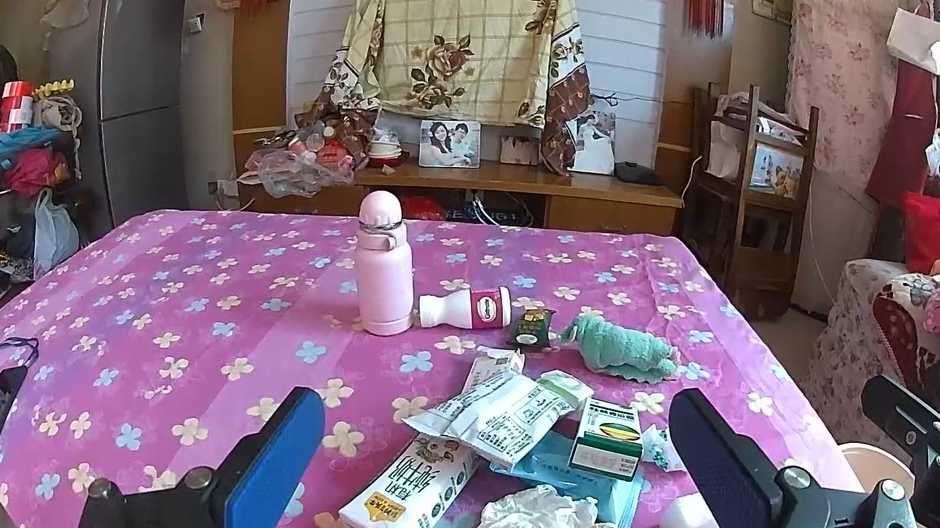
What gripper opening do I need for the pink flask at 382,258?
about 6.5 centimetres
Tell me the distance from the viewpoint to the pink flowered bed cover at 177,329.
about 42.7 centimetres
